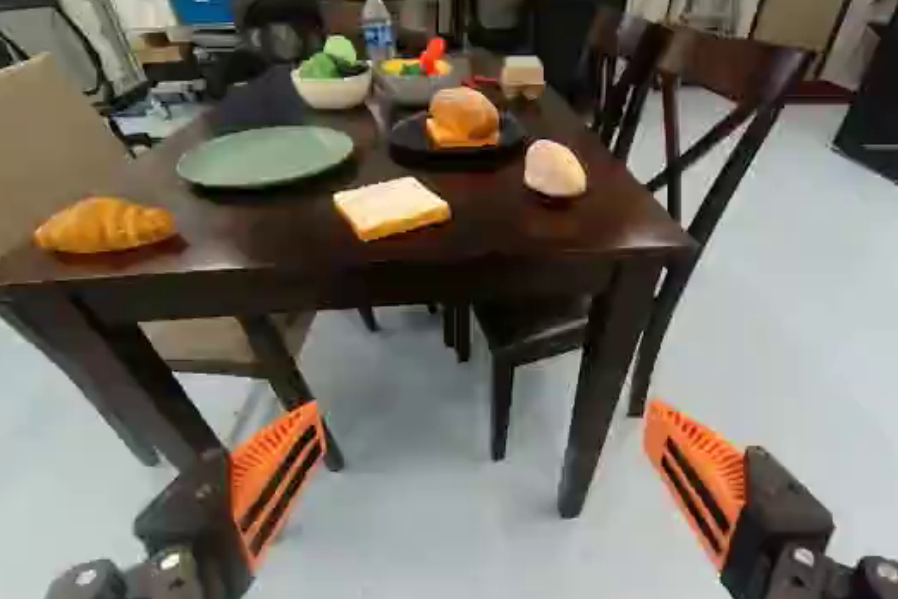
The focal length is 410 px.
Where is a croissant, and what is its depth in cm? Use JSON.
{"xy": [109, 228], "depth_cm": 43.5}
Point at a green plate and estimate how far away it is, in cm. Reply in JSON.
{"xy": [265, 159], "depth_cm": 65.1}
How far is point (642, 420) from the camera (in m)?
1.109
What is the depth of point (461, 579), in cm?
83.2
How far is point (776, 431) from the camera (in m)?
1.077
